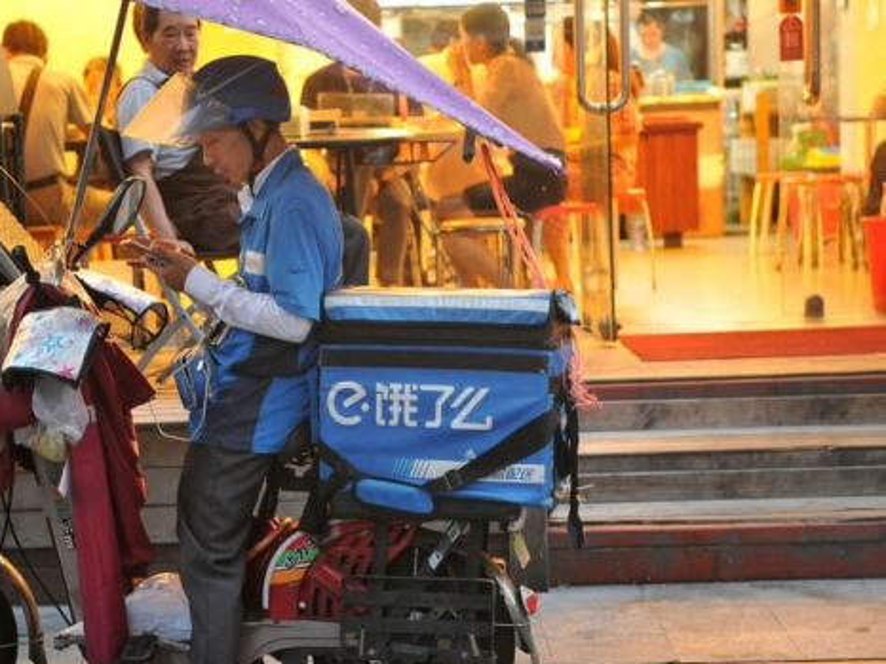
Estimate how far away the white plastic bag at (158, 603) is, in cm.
993.5
